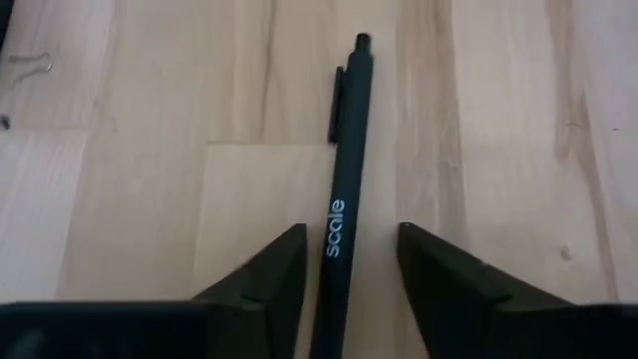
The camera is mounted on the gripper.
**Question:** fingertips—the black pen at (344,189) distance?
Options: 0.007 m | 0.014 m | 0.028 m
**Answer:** 0.028 m

